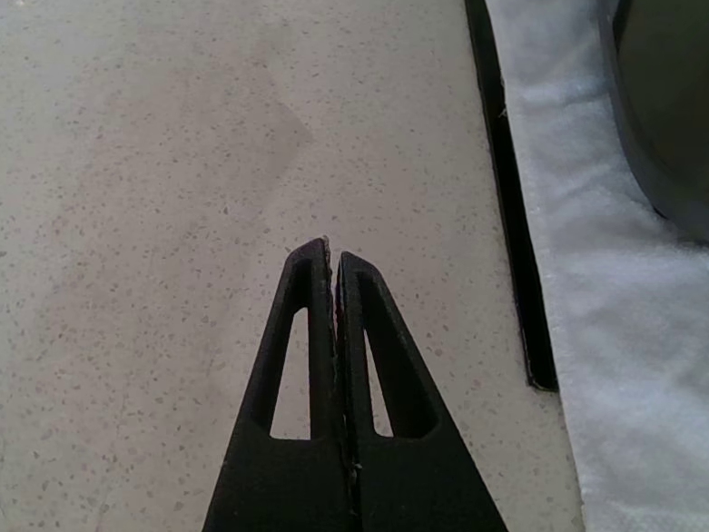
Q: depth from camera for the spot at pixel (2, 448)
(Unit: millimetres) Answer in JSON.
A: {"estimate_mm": 257}
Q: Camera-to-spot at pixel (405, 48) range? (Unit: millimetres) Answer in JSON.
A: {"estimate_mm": 462}
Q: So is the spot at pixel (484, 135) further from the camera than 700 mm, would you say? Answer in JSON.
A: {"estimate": false}
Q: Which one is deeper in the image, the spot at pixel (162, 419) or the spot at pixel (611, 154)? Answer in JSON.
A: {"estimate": "spot at pixel (611, 154)"}
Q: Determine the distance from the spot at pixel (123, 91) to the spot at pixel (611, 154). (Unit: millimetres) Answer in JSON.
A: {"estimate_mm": 326}
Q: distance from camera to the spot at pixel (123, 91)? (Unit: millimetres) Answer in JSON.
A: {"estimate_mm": 396}
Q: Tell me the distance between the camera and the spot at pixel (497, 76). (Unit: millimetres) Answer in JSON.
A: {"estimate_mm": 448}
